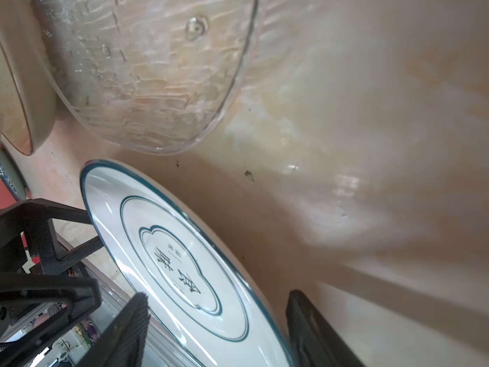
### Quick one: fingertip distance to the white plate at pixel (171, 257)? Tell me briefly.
Roughly 6.6 centimetres.

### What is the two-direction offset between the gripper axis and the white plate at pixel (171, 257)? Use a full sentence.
Move the gripper 2.7 centimetres to the left and 2.9 centimetres down.

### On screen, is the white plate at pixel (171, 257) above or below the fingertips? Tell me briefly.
In the photo, the white plate at pixel (171, 257) is above the fingertips.

